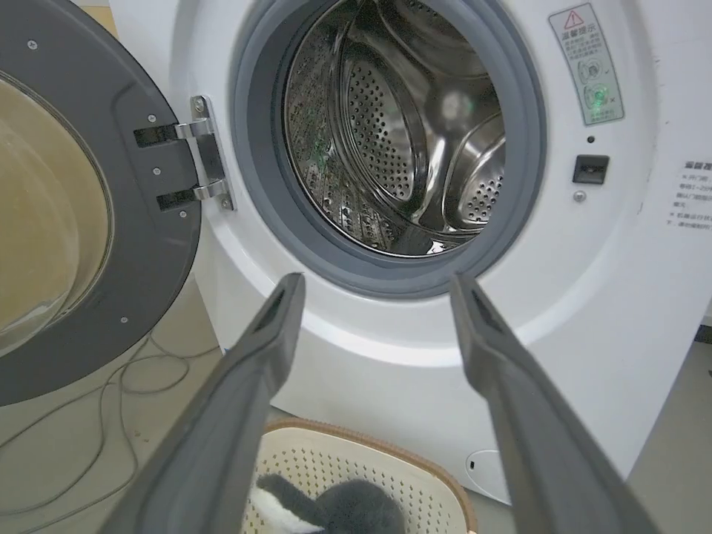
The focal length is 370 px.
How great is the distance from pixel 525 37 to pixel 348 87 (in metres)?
0.536

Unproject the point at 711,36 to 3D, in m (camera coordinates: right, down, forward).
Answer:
(0.205, -0.133, 0.190)

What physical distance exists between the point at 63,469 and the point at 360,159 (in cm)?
79.0

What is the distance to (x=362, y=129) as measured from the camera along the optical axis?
74.9 cm

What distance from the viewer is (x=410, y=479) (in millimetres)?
441

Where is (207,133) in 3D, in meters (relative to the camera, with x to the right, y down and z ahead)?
(-0.176, -0.158, 0.438)

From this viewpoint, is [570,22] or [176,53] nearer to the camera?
[570,22]

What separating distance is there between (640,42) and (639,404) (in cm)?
29.7

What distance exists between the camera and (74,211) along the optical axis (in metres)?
0.368

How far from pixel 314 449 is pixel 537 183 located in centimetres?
42.2

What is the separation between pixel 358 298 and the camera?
0.453 meters

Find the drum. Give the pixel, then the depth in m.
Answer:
(403, 133), 0.712 m

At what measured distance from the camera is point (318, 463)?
500 millimetres

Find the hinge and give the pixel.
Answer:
(207, 160)

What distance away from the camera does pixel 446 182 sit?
71.1 centimetres

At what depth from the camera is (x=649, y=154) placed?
0.775 feet

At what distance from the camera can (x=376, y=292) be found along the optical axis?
436mm

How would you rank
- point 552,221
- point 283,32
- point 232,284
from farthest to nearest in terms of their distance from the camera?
1. point 232,284
2. point 283,32
3. point 552,221

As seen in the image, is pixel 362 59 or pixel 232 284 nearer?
pixel 232 284
